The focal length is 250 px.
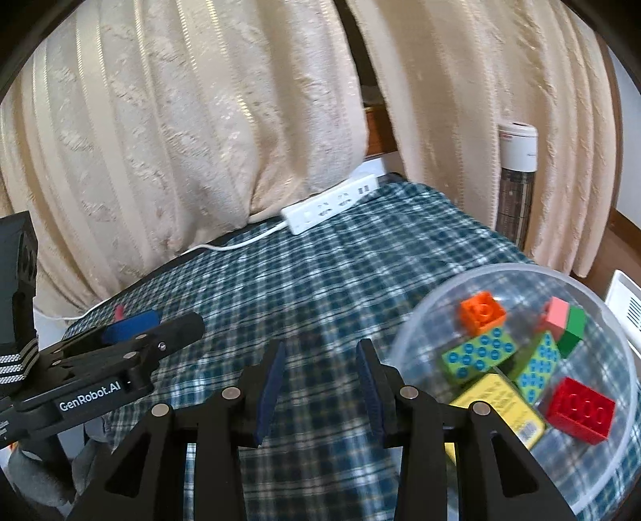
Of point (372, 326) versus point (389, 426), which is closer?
point (389, 426)

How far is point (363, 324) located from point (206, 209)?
374 millimetres

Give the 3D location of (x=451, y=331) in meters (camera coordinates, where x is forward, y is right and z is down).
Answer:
(0.196, 0.115, 0.044)

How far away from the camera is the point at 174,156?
315 millimetres

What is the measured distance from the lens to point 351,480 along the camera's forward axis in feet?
0.43

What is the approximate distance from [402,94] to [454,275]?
1.284 feet

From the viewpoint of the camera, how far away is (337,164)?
36.1 cm

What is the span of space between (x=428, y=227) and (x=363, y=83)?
14.41 inches

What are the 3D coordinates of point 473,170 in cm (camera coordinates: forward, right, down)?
(38.3, 29.7, -21.8)

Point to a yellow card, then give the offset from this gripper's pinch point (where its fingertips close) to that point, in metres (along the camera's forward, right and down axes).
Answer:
(499, 403), offset (-0.022, 0.106, 0.037)

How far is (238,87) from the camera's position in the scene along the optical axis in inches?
12.65

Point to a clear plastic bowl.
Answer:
(625,361)

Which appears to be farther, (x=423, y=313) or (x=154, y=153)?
(x=154, y=153)

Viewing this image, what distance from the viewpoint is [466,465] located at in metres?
0.05

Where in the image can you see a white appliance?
(623, 301)

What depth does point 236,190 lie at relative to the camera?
0.40 meters

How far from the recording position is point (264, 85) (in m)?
0.34

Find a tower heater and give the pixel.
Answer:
(517, 176)

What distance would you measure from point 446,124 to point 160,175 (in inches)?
22.74

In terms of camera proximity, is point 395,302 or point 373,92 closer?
point 395,302

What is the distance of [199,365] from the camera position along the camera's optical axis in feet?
0.82
